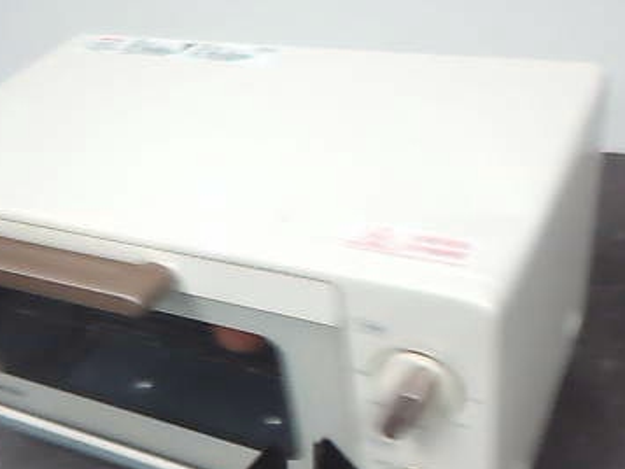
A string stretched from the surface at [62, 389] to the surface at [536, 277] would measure 30 centimeters.
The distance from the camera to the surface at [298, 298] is 32 centimeters.
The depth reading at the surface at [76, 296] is 35 centimeters.
